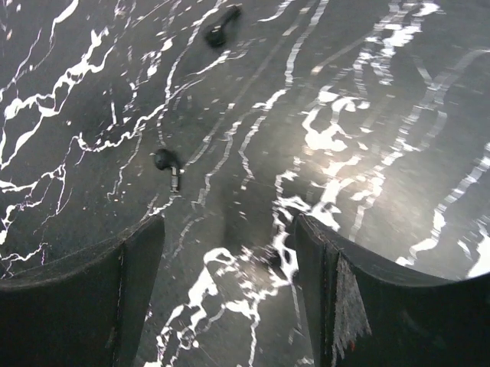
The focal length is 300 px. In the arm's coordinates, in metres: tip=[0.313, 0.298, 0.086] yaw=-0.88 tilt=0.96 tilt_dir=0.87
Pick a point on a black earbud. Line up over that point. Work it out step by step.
Black earbud: pixel (165, 160)
Where the gripper would land: (254, 215)
Offset right in the picture ~ -0.060 m
Offset up in the picture ~ 0.039 m
Picture right, in the arm's axes = (cos(yaw), sin(yaw)) = (cos(-0.88), sin(-0.88)) = (0.637, -0.771)
Picture up, in the arm's axes = (-sin(yaw), cos(yaw)) = (0.771, 0.637)
Move = offset right * picture right + offset up * picture up = -0.060 * (0.637, -0.771) + 0.039 * (0.771, 0.637) = (-0.008, 0.071) m
Target = tip + move = (0.313, 0.298) + (-0.008, 0.071) = (0.305, 0.369) m
Distance to move = sqrt((-0.008)**2 + 0.071**2) = 0.071 m
Already lined up (within 0.02 m)? 0.071 >= 0.02, so no
